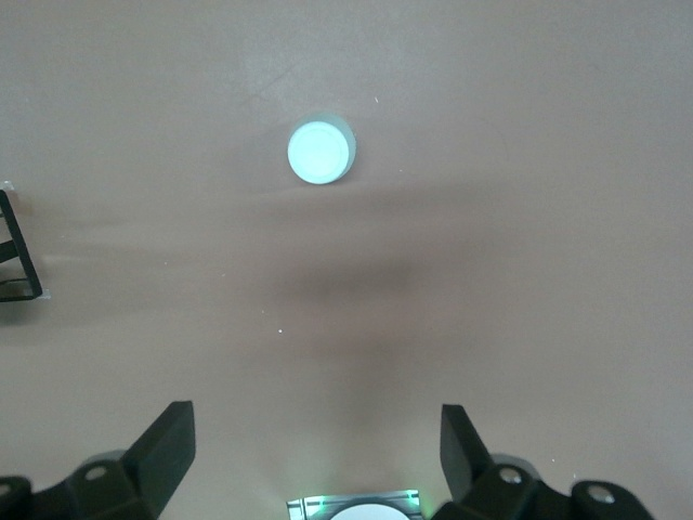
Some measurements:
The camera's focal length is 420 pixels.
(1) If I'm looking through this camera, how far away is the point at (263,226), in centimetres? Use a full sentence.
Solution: The point at (263,226) is at a depth of 49.0 centimetres.
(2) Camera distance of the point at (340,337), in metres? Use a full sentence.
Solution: Relative to the camera, the point at (340,337) sits at a depth of 0.540 metres.
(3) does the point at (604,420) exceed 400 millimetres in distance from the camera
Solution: Yes
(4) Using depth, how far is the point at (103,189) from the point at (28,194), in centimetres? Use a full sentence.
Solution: Taking depth into account, the point at (103,189) and the point at (28,194) are 8.6 centimetres apart.
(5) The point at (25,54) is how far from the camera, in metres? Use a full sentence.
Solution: From the viewpoint of this photo, the point at (25,54) is 0.426 metres away.
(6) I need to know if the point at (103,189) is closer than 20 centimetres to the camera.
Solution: No
